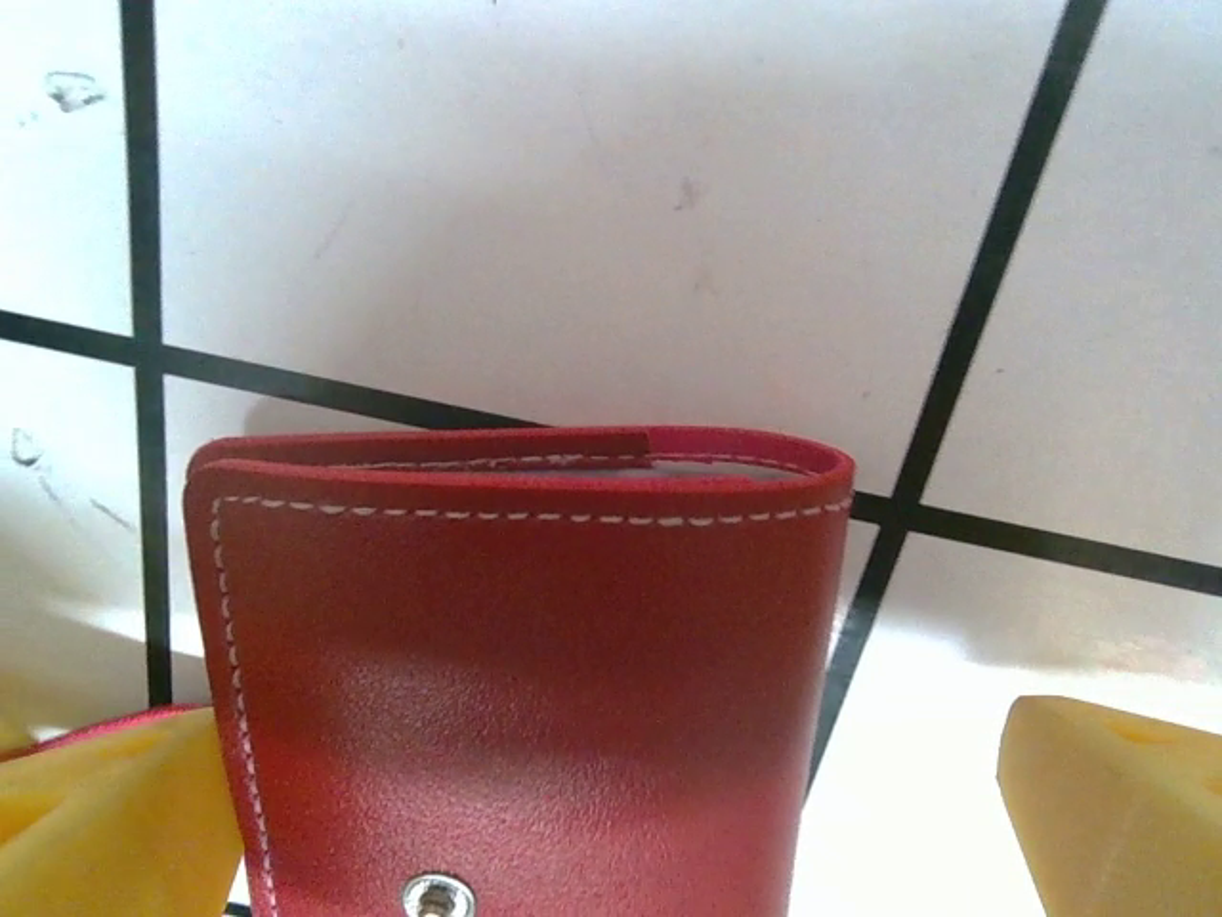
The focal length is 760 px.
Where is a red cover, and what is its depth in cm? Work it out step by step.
Location: (510, 669)
Endpoints: (210, 672), (820, 672)
Apparent size = 820 - 210 = 610 px
True size ≈ 6.9 cm
Distance = focal length * true size / apparent size = 760 * 6.9 / 610 = 8.6 cm
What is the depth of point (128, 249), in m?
0.093
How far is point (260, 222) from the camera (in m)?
0.090
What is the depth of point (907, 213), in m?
0.084
